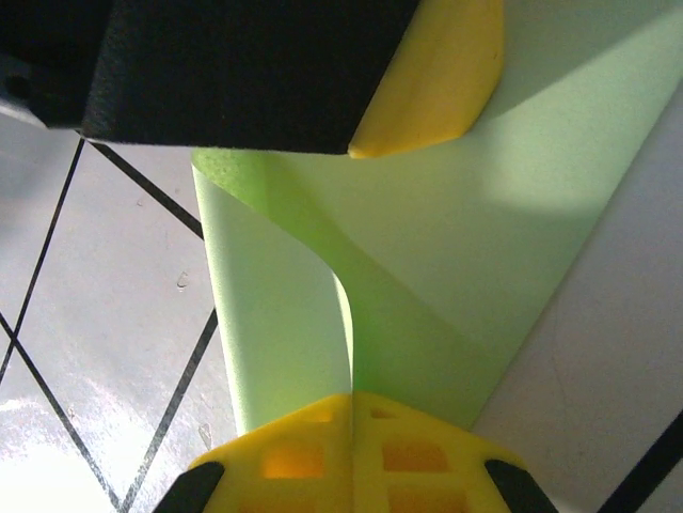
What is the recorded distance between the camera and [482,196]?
0.087 meters

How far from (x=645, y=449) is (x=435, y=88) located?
7.0cm

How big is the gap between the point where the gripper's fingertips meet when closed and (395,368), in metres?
0.015

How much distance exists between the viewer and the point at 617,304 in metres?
0.074

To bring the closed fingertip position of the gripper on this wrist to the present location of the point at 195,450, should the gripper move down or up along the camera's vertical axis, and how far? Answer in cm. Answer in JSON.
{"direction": "down", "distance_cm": 2.3}

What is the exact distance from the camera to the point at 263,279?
110 millimetres

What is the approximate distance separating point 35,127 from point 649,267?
0.231 meters

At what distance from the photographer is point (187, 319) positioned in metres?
0.131

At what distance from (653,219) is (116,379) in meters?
0.162

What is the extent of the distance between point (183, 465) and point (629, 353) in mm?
124

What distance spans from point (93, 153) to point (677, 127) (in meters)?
0.179

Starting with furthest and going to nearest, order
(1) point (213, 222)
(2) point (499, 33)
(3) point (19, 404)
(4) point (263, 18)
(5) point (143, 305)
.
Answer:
(3) point (19, 404) > (5) point (143, 305) > (1) point (213, 222) > (2) point (499, 33) > (4) point (263, 18)

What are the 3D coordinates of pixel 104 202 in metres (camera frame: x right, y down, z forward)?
(-0.089, -0.022, 0.157)

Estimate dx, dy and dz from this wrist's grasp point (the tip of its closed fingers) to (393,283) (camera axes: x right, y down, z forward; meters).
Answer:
(0.010, -0.029, 0.003)

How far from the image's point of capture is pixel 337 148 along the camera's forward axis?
61 millimetres

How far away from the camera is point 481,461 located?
0.204 feet

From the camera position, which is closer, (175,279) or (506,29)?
(506,29)

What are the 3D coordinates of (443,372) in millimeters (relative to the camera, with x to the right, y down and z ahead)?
(22, 24, 90)

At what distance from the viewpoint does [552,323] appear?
0.080 metres

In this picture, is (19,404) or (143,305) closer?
(143,305)

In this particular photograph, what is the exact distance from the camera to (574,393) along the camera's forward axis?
77mm

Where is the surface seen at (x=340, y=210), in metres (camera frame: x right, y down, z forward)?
(0.000, -0.012, 0.102)

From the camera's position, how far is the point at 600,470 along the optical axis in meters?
0.075

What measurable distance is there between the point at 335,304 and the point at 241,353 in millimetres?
31

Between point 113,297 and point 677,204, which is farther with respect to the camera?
point 113,297

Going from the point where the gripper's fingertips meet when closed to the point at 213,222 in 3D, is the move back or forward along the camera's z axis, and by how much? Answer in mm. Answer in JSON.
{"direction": "forward", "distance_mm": 26}

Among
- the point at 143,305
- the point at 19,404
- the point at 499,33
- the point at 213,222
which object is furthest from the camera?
the point at 19,404
